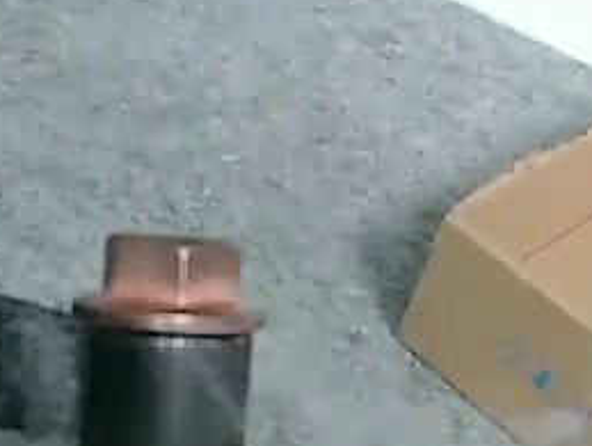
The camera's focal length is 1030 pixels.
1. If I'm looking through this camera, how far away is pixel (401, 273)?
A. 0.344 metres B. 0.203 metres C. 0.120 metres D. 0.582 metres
A
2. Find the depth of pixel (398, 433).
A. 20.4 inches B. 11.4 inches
B
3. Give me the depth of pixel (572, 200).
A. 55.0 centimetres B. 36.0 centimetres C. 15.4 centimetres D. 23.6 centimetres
B
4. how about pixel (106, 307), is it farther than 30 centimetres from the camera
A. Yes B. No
B
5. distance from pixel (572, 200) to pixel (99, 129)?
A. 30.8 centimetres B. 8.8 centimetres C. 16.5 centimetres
C
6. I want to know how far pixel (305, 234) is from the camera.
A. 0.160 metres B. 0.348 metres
B
